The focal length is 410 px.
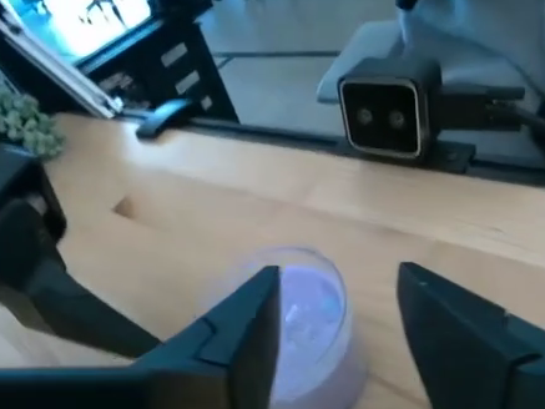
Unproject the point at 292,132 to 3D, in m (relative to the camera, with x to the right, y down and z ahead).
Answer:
(0.014, -0.050, 0.284)

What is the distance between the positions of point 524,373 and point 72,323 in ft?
0.476

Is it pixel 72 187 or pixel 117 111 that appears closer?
pixel 72 187

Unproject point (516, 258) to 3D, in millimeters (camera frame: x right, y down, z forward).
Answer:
(100, 22, 158)

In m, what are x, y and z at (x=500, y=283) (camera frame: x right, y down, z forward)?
(0.090, 0.031, 0.153)

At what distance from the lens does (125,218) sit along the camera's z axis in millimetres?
278

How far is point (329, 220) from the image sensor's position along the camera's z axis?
0.210 m

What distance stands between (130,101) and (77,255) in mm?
325

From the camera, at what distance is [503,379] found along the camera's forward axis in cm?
5.8

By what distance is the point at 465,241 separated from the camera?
17.2 centimetres

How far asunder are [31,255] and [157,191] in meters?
0.140

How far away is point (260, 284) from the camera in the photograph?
3.59 inches

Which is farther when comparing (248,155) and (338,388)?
(248,155)

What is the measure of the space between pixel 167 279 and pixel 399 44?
0.557 meters

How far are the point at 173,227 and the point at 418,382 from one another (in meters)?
0.167

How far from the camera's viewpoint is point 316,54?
2237 mm

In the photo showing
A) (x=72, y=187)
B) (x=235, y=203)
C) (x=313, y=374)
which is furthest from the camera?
(x=72, y=187)

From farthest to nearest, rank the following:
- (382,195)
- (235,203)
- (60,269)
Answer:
(235,203), (382,195), (60,269)

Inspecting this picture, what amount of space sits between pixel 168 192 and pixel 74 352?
4.56 inches

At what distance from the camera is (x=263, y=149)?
0.925 ft

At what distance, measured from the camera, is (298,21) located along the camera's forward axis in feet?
8.445

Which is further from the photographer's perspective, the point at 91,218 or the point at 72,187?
the point at 72,187

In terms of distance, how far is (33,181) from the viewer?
0.171m
